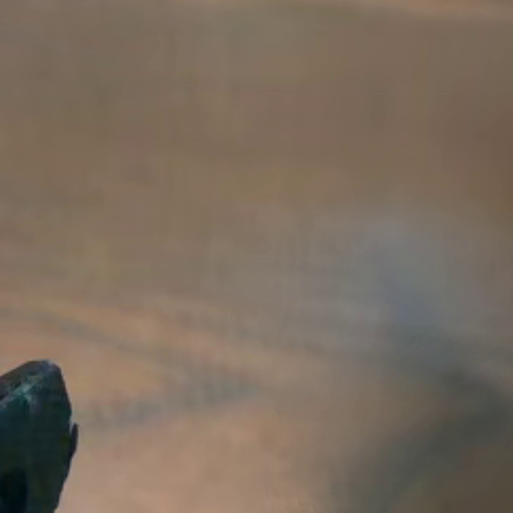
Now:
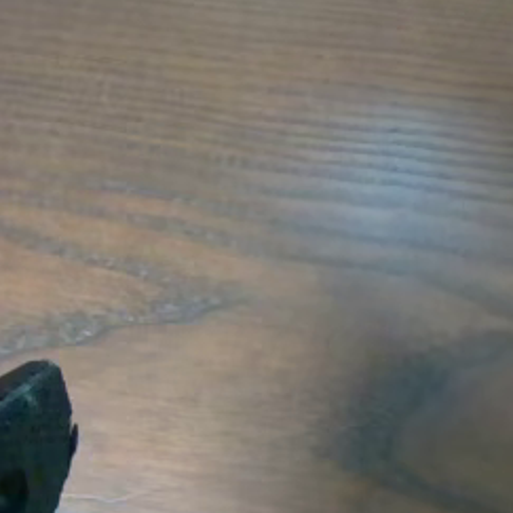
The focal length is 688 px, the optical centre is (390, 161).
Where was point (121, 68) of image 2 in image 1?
[152, 180]
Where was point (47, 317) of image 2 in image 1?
[89, 403]
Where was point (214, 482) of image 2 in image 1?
out of view
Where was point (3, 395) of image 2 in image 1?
on the gripper
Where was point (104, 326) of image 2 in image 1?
[141, 410]
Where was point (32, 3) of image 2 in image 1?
[76, 122]
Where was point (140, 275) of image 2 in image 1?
[169, 365]
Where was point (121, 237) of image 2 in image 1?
[153, 331]
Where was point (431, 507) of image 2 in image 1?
out of view
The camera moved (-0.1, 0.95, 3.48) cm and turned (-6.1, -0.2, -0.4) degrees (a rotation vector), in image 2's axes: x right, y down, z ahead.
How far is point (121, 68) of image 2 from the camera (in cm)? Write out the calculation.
Match in image 1: (152, 180)
Lens distortion: small
With the camera's turn undone = (152, 180) rotated by (6.1, 0.2, 0.4) degrees = (154, 105)
Shift in y = 105 − 68 = 37 px
Pixels from centre = 105 − 161 = -56 px
Depth = (focal length × move down − pixels from centre × move ahead) ÷ shift = (688 × 0.95 − (-56) × 3.48) ÷ 37 = (653.6 − (-194.88)) ÷ 37 = 848.48 ÷ 37 = 22.9 cm
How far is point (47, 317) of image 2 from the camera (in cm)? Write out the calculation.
Match in image 1: (89, 403)
Lens distortion: small
With the camera's turn undone = (89, 403) rotated by (6.1, 0.2, 0.4) degrees = (100, 321)
Shift in x = 100 − 47 = 53 px
Pixels from centre = 100 − 390 = -290 px
Depth = (focal length × move right − pixels from centre × move ahead) ÷ shift = (688 × (-0.1) − (-290) × 3.48) ÷ 53 = (-68.8 − (-1009.2)) ÷ 53 = 940.4 ÷ 53 = 17.7 cm
